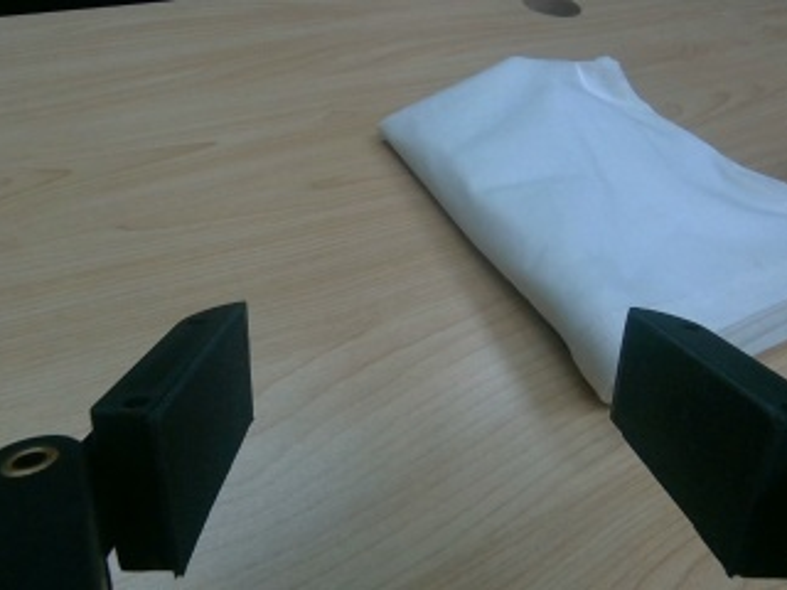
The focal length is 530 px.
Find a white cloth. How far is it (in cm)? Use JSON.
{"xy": [613, 215], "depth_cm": 22.5}
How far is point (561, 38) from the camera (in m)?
0.411
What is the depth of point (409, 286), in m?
0.228
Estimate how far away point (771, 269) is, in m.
0.219
